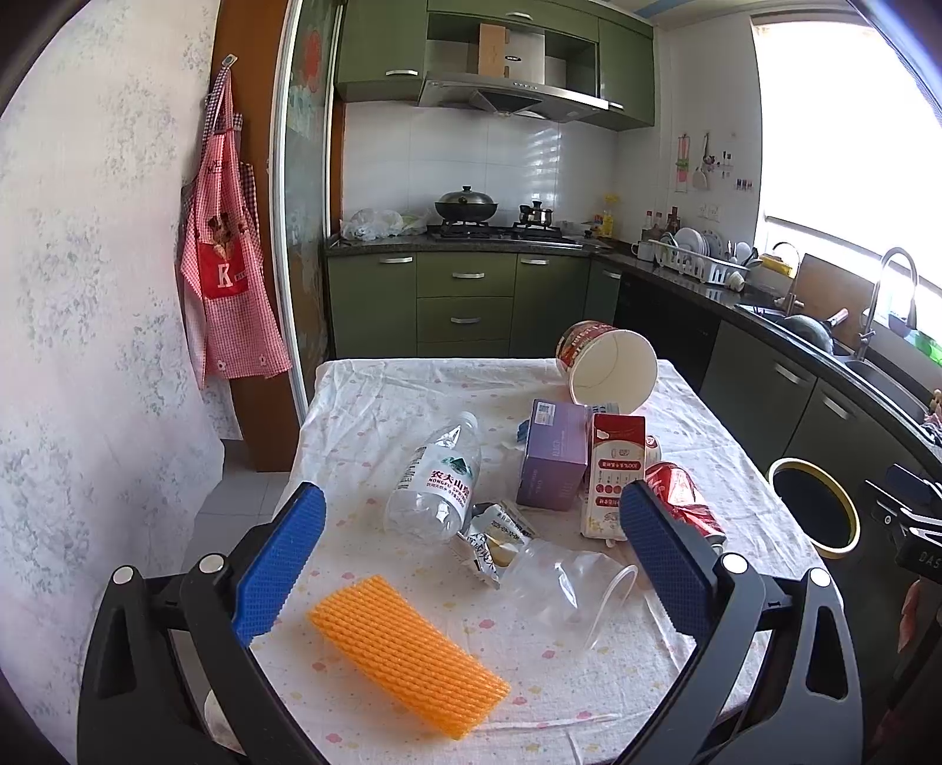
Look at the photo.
If I'm looking through this camera, how far away is the floral cloth at pixel <361, 396>?
Answer: 19.9 in
Longest side of the purple box at pixel <557, 439> — how long?
Answer: 4.1 in
The purple box at pixel <557, 439> vs the red apron at pixel <234, 341>, which is nearer the lens?
Answer: the purple box
